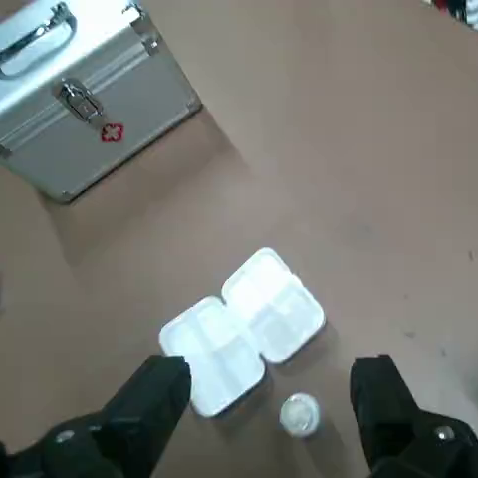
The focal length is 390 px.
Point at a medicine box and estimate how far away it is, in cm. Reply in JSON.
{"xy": [243, 330], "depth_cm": 39.9}
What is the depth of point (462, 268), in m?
0.388
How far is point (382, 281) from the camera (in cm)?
40.1
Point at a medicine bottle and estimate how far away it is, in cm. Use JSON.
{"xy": [300, 414], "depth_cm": 32.2}
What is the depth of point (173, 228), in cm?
48.9
